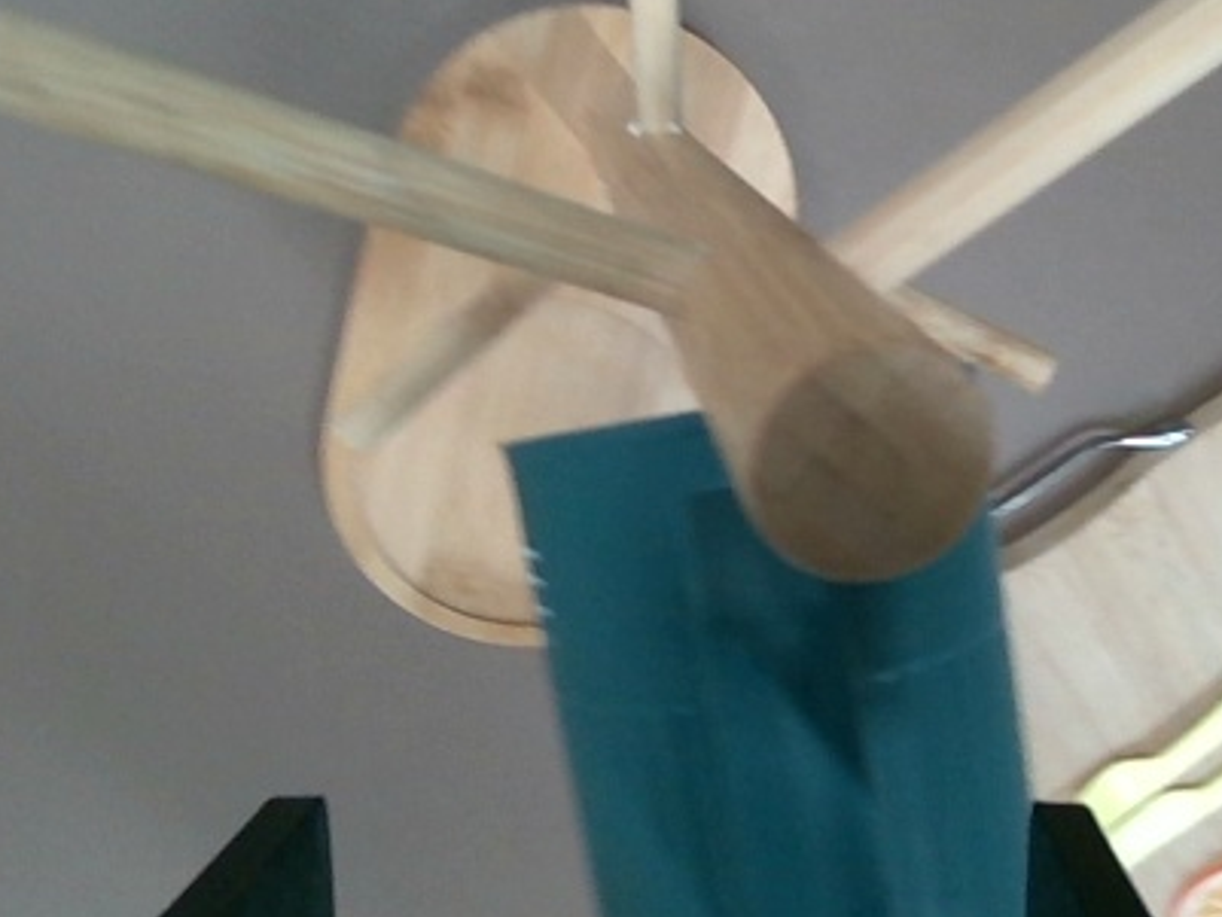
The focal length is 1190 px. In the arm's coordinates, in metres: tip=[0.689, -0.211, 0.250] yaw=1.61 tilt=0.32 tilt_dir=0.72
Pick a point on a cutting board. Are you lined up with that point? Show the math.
Cutting board: pixel (1180, 571)
Spot straight below the gripper: (679, 870)
Offset right in the picture ~ 0.226 m
Offset up in the picture ~ -0.094 m (measured in the arm's xy plane; from this camera angle, the point appears above the landing spot)
Picture right, in the arm's axes = (cos(yaw), sin(yaw)) = (cos(1.61), sin(1.61)) = (-0.039, 0.999)
Picture up, in the arm's axes = (-sin(yaw), cos(yaw)) = (-0.999, -0.039)
Move = offset right * picture right + offset up * picture up = 0.226 * (-0.039, 0.999) + (-0.094) * (-0.999, -0.039) = (0.085, 0.229) m
Goal = tip + move = (0.689, -0.211) + (0.085, 0.229) = (0.774, 0.018) m
Length of the move = sqrt(0.085**2 + 0.229**2) = 0.244 m
Lined up (within 0.02 m)? 0.244 >= 0.02, so no
